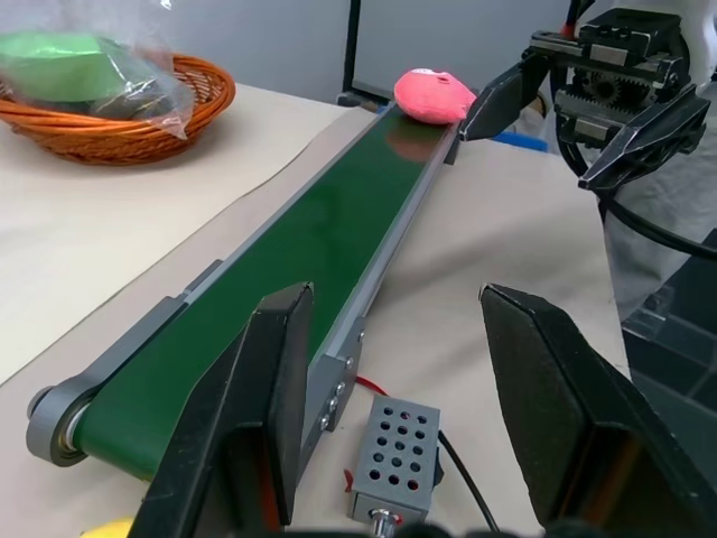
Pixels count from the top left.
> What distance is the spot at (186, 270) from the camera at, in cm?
Looks like 35.2 centimeters.
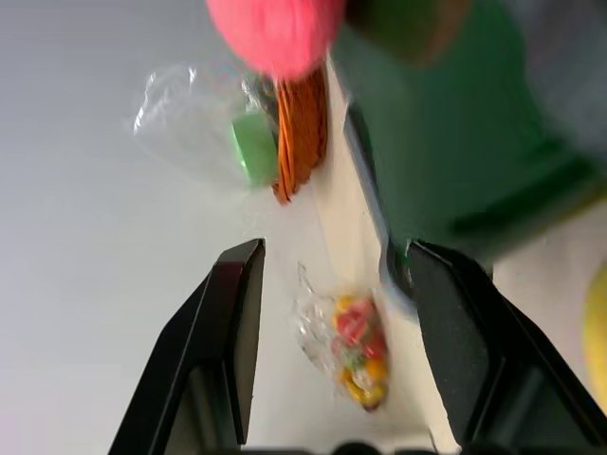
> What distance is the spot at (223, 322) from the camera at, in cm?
Looks like 6.6 centimeters.
